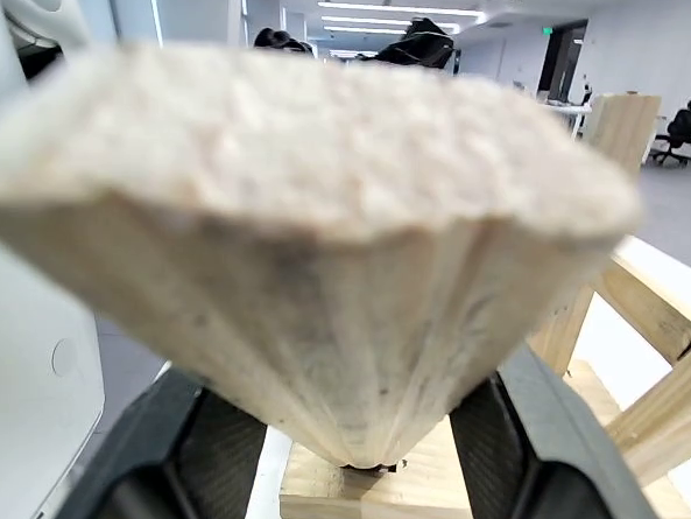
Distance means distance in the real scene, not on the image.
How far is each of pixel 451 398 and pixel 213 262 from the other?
0.176 feet

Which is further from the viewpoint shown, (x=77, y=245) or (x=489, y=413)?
(x=489, y=413)

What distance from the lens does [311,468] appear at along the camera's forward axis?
20.9 cm

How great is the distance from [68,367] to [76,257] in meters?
0.25

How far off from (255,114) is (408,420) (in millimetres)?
64

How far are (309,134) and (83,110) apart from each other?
0.02m

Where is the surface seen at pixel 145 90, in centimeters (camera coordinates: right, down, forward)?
(-2.2, -1.9, 4.1)

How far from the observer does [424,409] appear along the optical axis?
7.0 cm

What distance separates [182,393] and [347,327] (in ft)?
0.12

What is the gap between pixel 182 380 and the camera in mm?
62

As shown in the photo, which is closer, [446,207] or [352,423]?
[446,207]

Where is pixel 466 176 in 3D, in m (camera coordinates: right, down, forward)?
(0.012, -0.008, 0.037)

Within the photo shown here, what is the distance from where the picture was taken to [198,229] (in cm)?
3.4

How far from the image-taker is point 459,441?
7.6 centimetres

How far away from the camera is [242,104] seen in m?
0.04

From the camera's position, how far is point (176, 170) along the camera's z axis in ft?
0.12

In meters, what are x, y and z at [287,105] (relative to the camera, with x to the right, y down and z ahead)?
(-0.007, -0.018, 0.042)

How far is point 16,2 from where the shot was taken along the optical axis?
0.706 ft

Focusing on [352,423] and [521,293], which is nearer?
[521,293]

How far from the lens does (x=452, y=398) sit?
6.8cm

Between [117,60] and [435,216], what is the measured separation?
0.132 feet
